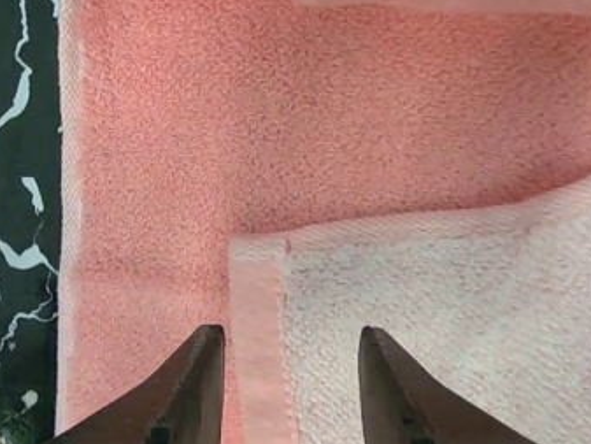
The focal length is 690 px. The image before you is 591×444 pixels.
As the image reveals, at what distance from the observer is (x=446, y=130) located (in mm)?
168

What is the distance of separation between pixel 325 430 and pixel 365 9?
109 millimetres

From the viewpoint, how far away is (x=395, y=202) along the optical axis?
0.572ft

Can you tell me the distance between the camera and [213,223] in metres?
0.185

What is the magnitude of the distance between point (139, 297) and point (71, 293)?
21 mm

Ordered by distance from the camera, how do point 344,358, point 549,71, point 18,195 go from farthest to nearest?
point 18,195 → point 344,358 → point 549,71

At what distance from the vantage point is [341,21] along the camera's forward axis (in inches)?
6.61

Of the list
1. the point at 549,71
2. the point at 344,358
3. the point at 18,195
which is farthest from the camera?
the point at 18,195

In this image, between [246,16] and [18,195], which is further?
[18,195]

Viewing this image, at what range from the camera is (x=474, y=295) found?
17.1 centimetres

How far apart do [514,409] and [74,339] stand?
12.5 cm

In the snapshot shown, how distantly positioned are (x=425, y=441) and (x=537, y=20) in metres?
0.111

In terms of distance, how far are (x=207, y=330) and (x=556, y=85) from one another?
0.098m

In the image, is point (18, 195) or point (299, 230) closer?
point (299, 230)

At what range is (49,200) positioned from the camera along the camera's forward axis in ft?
0.659

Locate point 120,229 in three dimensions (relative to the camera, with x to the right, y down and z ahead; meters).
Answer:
(-0.048, 0.002, 0.190)

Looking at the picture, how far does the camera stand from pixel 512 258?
0.168 meters

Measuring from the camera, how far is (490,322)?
0.561ft

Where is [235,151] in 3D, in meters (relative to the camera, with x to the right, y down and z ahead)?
(-0.015, -0.018, 0.180)

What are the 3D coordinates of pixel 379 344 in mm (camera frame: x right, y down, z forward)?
(16, 24, 131)

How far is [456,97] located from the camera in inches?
6.55

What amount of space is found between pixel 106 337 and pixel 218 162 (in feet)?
0.205
